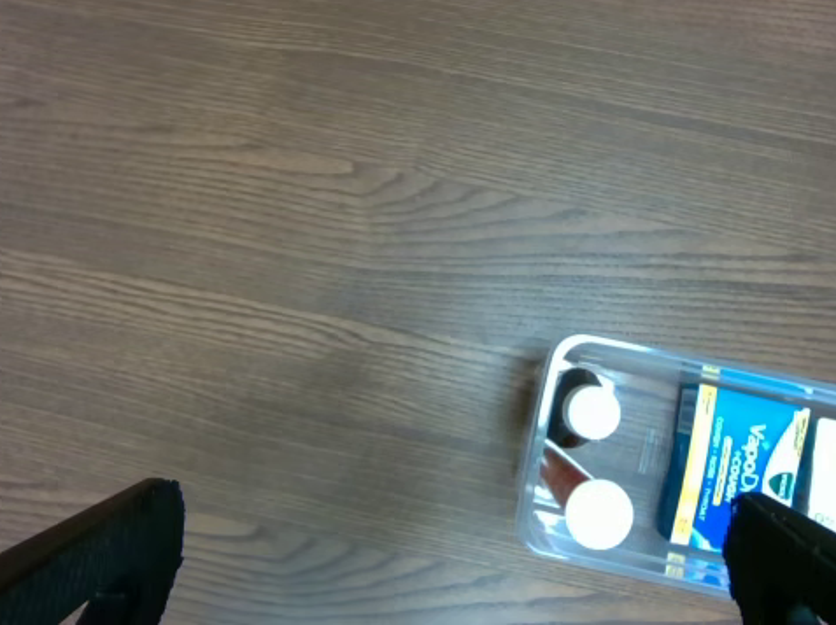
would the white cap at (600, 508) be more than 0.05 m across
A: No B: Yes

A

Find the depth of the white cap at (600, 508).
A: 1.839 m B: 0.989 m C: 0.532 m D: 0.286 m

D

